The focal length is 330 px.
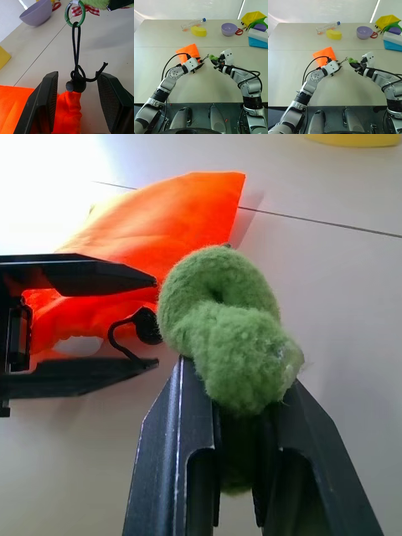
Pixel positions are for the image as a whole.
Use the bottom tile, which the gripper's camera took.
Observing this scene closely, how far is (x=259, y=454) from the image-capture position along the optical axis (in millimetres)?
64

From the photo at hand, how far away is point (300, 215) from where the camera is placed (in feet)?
0.879

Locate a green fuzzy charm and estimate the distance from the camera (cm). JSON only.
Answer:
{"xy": [223, 331], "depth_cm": 6.7}

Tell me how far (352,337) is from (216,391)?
14.2cm

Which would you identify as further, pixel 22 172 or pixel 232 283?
pixel 22 172

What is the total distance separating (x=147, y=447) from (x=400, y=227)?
0.815ft

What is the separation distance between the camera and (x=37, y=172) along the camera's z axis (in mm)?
465

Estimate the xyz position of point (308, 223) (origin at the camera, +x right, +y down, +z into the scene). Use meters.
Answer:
(0.084, -0.087, 0.258)

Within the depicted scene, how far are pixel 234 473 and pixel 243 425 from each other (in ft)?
0.035

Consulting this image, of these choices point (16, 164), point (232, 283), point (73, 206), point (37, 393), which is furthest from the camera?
point (16, 164)

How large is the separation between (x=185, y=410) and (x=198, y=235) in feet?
0.664

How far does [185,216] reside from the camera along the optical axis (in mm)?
251

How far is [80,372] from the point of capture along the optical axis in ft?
0.491

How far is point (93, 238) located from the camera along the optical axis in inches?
9.84

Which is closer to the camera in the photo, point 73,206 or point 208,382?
point 208,382

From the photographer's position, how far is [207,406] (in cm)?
6.3

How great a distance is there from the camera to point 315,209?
0.268 metres

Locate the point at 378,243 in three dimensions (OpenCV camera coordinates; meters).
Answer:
(0.121, -0.063, 0.227)
